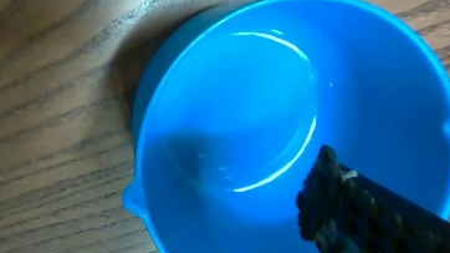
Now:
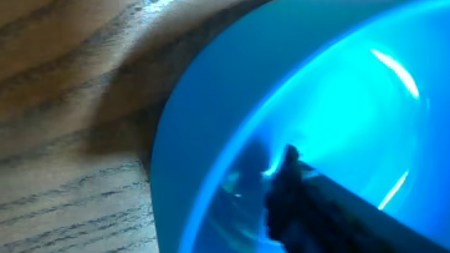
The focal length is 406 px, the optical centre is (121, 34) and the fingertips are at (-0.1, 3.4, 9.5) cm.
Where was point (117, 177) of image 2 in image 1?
[109, 140]
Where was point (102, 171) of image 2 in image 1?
[99, 135]
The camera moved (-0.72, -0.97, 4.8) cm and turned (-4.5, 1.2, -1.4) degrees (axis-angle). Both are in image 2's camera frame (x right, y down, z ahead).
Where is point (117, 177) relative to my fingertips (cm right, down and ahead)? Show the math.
Same point in image 1: (109, 140)
Lens distortion: small
With the camera's turn undone = (109, 140) rotated by (4.5, -1.2, 1.4) degrees = (99, 106)
Parallax in y = 106 - 177 = -71 px
Pixels from centre = 106 - 34 = 72 px
Depth = (focal length * move down - pixels from centre * move ahead) / parallax = (406 * (-0.97) - 72 * 4.8) / (-71) = (-393.82 - 345.6) / (-71) = -739.42 / (-71) = 10.4 cm
Right of the camera = (x - centre x) * depth / focal length = (117 - 121) * 10.4 / 406 = -0.1 cm
Down from the camera = (y - centre y) * depth / focal length = (177 - 34) * 10.4 / 406 = 3.7 cm
From the fingertips = (right, down, depth) - fingertips = (-0.1, 3.7, 10.4) - (-0.1, 3.4, 9.5) = (0.0, 0.3, 0.9) cm
Between the fingers? maybe
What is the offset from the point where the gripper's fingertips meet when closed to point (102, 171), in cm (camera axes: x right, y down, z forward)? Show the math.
Same point in image 1: (99, 135)
Lens distortion: small
With the camera's turn undone = (99, 135) rotated by (4.5, -1.2, 1.4) degrees = (89, 101)
Parallax in y = 101 - 171 = -70 px
Pixels from centre = 101 - 34 = 67 px
Depth = (focal length * move down - pixels from centre * move ahead) / parallax = (406 * (-0.97) - 67 * 4.8) / (-70) = (-393.82 - 321.6) / (-70) = -715.42 / (-70) = 10.2 cm
Right of the camera = (x - centre x) * depth / focal length = (102 - 121) * 10.2 / 406 = -0.5 cm
Down from the camera = (y - centre y) * depth / focal length = (171 - 34) * 10.2 / 406 = 3.4 cm
From the fingertips = (right, down, depth) - fingertips = (-0.5, 3.4, 10.2) - (-0.1, 3.4, 9.5) = (-0.4, 0.0, 0.7) cm
Between the fingers? maybe
